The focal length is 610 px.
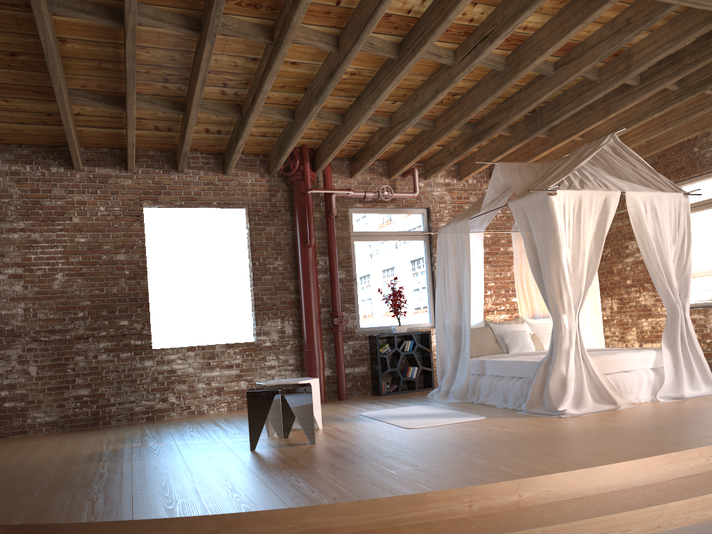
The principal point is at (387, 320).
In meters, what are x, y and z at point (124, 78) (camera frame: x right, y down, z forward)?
(-2.48, -2.27, 5.78)

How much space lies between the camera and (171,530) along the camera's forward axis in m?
3.24

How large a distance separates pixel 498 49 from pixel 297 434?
4148 mm

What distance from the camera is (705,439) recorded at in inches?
164

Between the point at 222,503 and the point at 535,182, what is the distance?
461cm

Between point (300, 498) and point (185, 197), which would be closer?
point (300, 498)

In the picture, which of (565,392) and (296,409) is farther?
(565,392)

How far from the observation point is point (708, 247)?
8.32 metres

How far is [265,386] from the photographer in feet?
17.5

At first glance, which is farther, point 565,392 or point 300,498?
point 565,392

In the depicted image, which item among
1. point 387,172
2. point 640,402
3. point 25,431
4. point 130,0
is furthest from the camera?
point 387,172

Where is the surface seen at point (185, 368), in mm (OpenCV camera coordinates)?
(-2530, 616, 7746)

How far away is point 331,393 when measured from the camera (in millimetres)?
8467

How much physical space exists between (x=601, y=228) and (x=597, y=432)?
2.18 metres

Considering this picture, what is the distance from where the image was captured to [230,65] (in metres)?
5.76

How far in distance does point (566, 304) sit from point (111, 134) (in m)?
5.44

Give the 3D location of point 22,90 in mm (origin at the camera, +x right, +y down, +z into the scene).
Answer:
(-3494, -2195, 5871)

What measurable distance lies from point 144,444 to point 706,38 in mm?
6668

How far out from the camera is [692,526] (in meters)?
3.40

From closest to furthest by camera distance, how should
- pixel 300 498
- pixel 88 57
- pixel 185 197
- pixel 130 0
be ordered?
1. pixel 300 498
2. pixel 130 0
3. pixel 88 57
4. pixel 185 197

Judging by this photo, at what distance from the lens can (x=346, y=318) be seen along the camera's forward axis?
8.25 meters

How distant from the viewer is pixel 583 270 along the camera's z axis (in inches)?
229

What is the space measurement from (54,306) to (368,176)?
4.41 meters
